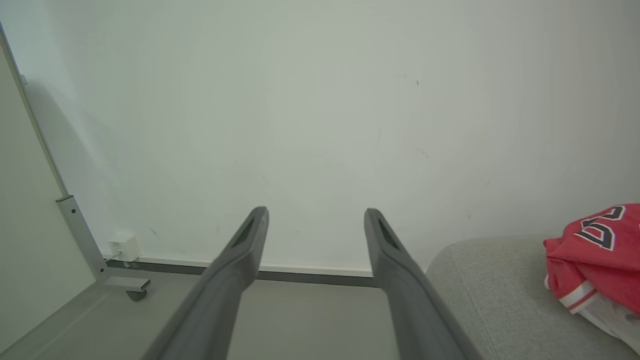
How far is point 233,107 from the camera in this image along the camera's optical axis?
0.617 metres

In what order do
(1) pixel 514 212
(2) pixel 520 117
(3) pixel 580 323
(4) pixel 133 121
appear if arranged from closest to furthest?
1. (3) pixel 580 323
2. (2) pixel 520 117
3. (1) pixel 514 212
4. (4) pixel 133 121

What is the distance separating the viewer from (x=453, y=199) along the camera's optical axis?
60.4 centimetres

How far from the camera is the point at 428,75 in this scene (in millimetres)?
517

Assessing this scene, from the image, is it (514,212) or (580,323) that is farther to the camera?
(514,212)

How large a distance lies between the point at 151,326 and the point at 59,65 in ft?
2.609

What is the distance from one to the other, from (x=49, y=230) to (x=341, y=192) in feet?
2.597

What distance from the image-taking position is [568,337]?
0.221 metres

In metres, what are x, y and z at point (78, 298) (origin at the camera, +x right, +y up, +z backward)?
(-0.711, -0.348, -0.680)

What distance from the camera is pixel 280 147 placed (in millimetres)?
633

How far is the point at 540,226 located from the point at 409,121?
43.1cm

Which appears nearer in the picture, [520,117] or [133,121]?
[520,117]

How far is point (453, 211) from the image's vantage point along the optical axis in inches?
24.23

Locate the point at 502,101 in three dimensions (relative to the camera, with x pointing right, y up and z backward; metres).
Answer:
(0.394, 0.170, -0.509)

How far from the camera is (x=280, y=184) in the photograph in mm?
670

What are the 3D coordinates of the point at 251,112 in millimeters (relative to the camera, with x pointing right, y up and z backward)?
(-171, 172, -614)

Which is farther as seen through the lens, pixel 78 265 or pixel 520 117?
pixel 78 265

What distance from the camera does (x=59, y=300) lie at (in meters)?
0.631

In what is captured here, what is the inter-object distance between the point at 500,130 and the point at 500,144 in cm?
3.3

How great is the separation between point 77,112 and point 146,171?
27.4 cm

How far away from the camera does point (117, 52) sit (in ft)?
2.026

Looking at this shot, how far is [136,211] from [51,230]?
0.695ft

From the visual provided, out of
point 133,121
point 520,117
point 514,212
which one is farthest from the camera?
point 133,121
